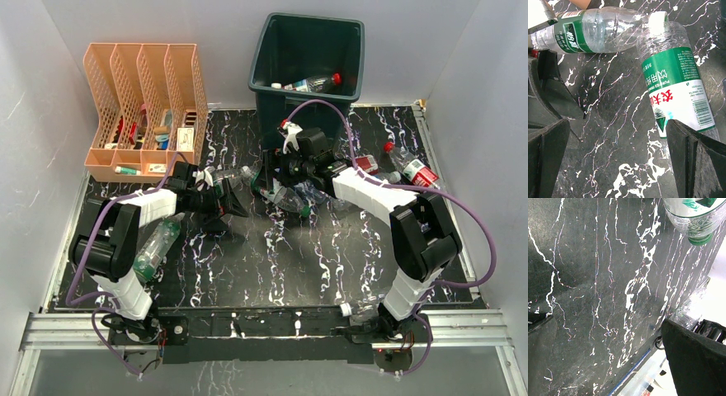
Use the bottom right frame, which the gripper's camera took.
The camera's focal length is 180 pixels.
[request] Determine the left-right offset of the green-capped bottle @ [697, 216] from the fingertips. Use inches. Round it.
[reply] right 3 in
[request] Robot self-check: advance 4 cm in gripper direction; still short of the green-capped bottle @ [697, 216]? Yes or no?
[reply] yes
